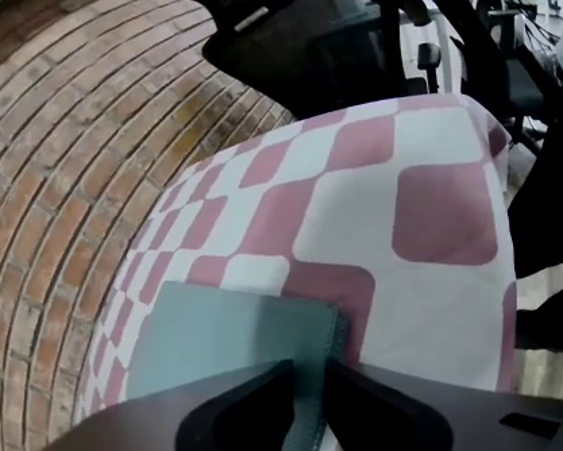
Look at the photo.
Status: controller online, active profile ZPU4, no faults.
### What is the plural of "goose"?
The plural of "goose" is "geese".

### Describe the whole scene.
A teal, book-like item lies on a pink and white checkered cloth, with dark gripper fingers at the bottom of the view. A brick-patterned wall runs along the left, and black office chairs stand in the background.

### If I'm looking through this camera, how far away is the notebook near [212, 339]?
13.5 centimetres

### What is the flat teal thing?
It looks like a notebook or a similar flat item with a stitched edge.

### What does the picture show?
A wrist camera view shows a gripper near a flat teal item on a checkered tablecloth beside a brick-patterned wall.

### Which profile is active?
The active profile is ZPU4.

